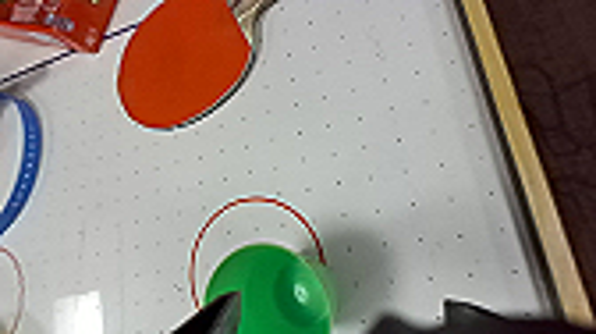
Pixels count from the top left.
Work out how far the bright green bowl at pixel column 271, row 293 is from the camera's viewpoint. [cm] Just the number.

25.3

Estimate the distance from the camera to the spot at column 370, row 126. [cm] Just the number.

26.2

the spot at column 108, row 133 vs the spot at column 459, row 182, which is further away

spot at column 108, row 133

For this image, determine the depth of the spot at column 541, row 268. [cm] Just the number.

20.5

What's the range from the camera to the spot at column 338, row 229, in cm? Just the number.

25.4

